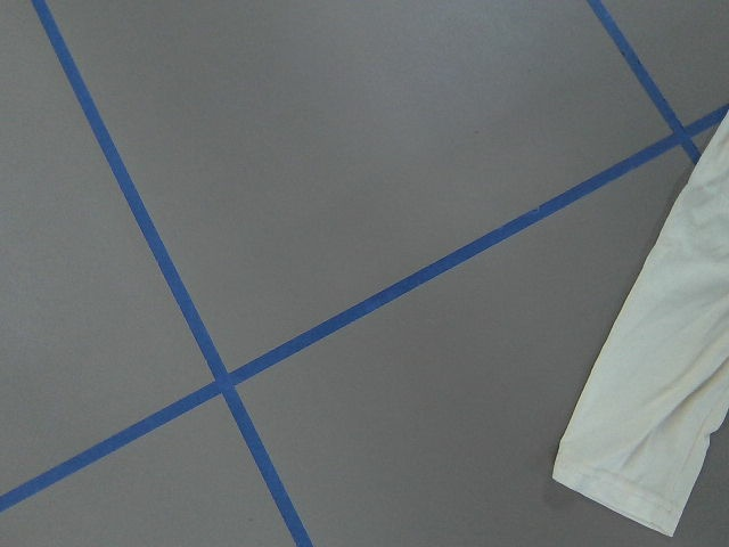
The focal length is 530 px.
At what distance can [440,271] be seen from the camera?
39.6 cm

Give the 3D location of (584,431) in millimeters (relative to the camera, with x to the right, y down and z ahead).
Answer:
(156, 110, 375)

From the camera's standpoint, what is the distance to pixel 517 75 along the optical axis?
42.1cm

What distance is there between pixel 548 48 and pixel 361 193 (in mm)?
193

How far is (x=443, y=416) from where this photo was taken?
380mm

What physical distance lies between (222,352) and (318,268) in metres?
0.093

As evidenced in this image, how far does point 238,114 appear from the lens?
41.3 cm

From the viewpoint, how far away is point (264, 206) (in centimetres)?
40.2

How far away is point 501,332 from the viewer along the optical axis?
1.278ft

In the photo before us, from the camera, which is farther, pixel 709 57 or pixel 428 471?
pixel 709 57

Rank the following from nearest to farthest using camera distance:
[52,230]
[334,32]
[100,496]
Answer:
[100,496]
[52,230]
[334,32]

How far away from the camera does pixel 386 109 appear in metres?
0.415

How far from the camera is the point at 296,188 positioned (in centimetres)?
40.4

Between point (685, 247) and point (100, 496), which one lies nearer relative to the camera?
point (100, 496)

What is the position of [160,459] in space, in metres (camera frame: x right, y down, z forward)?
(-0.144, 0.129, 0.372)

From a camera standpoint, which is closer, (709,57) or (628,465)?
(628,465)

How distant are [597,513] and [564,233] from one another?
202mm

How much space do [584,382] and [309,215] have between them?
0.237 metres

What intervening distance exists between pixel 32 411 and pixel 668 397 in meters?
0.453

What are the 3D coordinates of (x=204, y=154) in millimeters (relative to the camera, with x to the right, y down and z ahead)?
(-123, -94, 407)

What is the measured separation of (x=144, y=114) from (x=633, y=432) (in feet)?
1.421

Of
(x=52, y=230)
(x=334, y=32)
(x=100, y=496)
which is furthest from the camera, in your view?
(x=334, y=32)

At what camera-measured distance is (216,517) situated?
1.204ft
